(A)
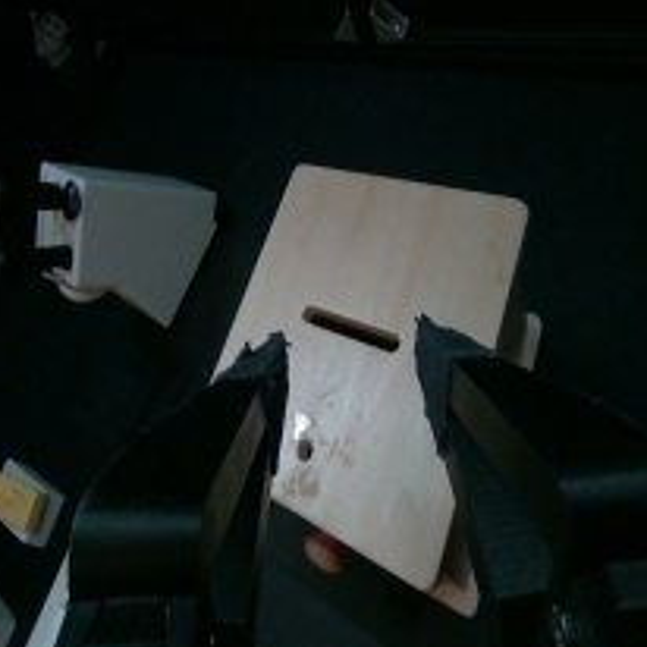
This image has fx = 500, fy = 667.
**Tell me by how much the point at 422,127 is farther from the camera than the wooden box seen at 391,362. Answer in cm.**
16.4

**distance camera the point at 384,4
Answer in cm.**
42.4

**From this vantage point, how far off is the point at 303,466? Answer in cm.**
23.9

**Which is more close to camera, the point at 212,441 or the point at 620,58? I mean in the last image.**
point at 212,441

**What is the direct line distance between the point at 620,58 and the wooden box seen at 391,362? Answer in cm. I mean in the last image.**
25.6

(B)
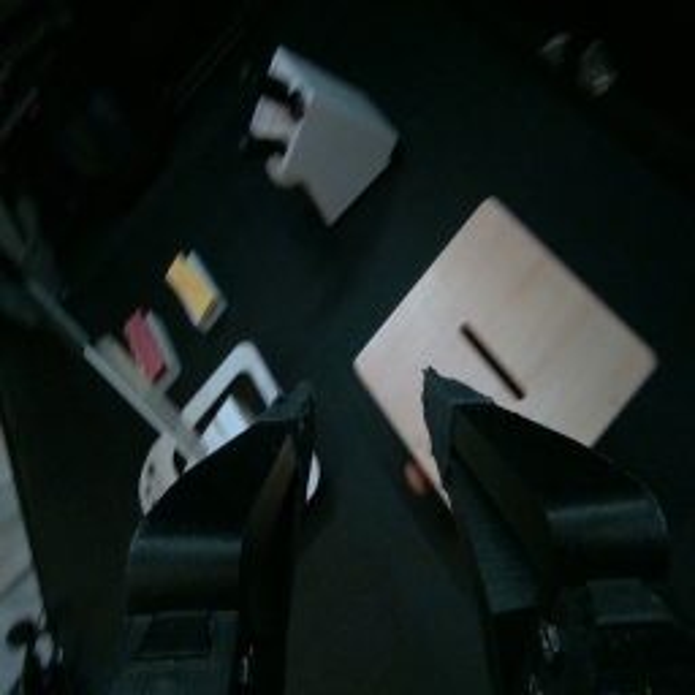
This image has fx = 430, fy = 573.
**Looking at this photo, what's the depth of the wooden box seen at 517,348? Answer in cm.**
29.0

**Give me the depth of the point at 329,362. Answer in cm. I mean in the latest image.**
43.4

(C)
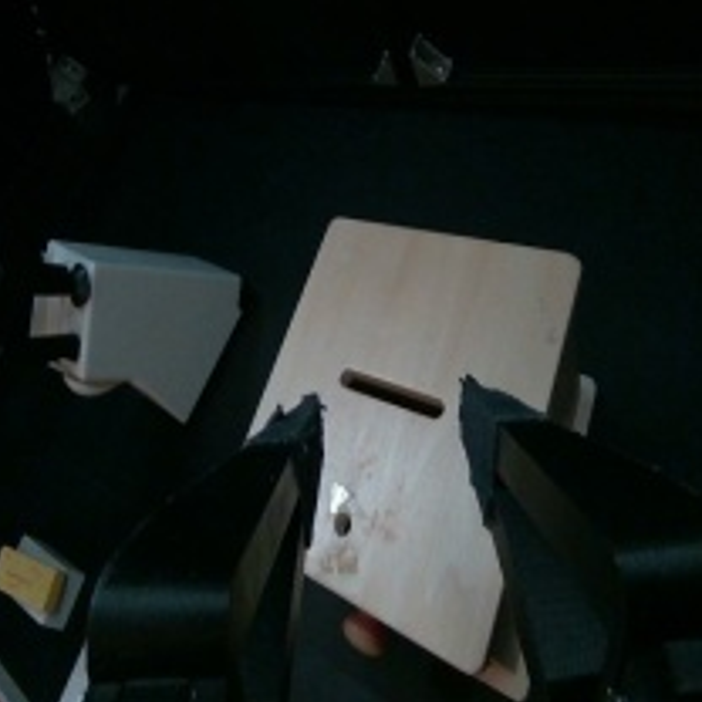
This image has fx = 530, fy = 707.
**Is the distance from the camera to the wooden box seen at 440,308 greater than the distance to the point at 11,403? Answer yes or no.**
No

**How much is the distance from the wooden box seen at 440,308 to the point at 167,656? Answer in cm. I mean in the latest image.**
20.6

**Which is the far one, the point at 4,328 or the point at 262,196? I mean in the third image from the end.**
point at 4,328

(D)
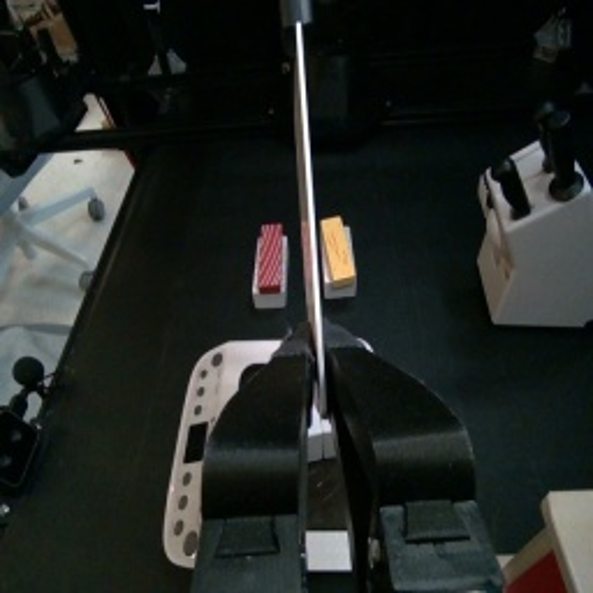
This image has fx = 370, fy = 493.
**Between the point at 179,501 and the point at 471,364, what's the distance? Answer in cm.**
27.3

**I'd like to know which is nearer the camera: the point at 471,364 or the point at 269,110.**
point at 471,364

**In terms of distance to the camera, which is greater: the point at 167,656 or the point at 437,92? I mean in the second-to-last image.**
point at 437,92

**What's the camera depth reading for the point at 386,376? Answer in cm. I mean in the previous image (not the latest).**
25.8

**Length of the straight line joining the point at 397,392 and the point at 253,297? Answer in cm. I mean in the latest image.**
30.8

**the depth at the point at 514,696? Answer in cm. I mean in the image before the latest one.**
25.1

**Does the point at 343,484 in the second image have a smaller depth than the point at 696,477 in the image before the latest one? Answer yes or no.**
No

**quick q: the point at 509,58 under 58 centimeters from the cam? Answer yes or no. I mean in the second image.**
Yes

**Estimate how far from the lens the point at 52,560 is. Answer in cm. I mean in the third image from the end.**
47.8

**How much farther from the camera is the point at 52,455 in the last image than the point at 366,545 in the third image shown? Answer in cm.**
9.3

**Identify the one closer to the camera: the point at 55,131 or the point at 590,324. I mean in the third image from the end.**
point at 590,324

